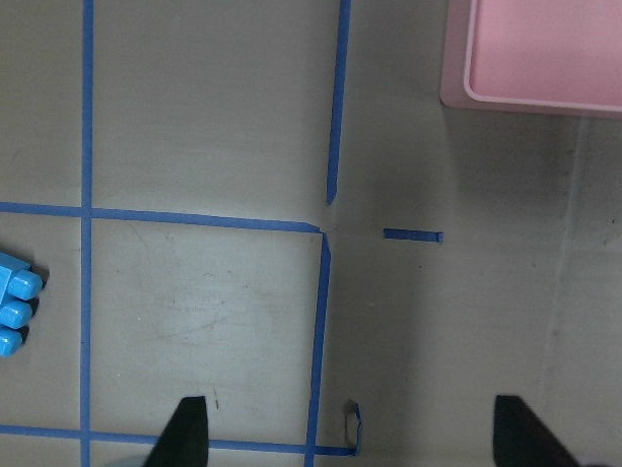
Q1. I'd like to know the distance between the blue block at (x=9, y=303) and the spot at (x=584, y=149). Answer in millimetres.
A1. Around 581 mm

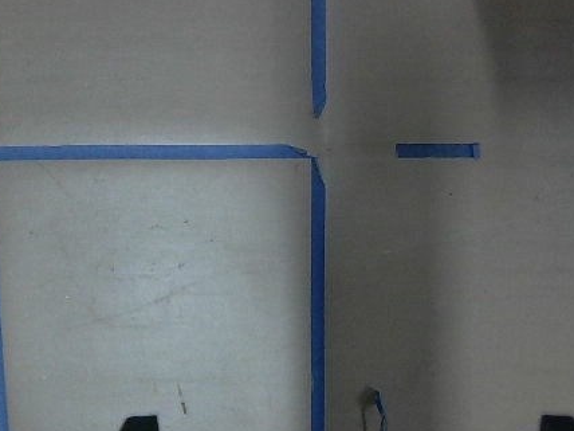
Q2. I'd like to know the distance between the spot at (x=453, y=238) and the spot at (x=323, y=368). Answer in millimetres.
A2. Around 139 mm

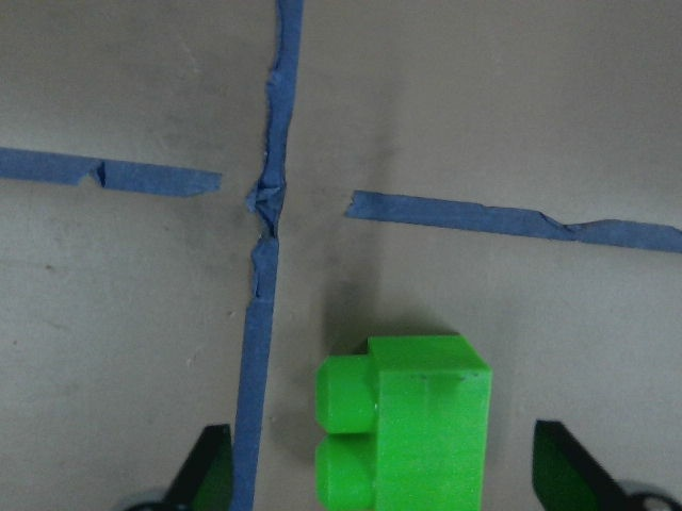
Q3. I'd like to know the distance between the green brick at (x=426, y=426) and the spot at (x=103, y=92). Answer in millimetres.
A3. Around 153 mm

